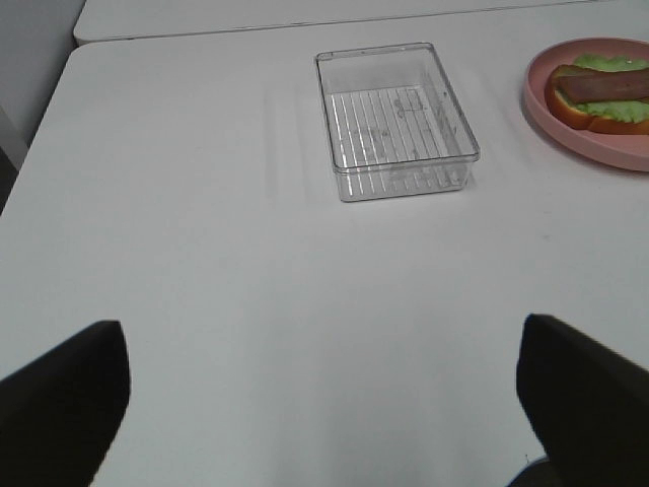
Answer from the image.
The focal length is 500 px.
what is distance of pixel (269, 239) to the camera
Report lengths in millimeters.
456
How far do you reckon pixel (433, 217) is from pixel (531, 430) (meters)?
0.196
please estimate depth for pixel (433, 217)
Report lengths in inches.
18.4
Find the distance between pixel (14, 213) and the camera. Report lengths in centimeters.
48.8
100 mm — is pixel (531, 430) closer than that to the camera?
no
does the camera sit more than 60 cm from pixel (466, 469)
no
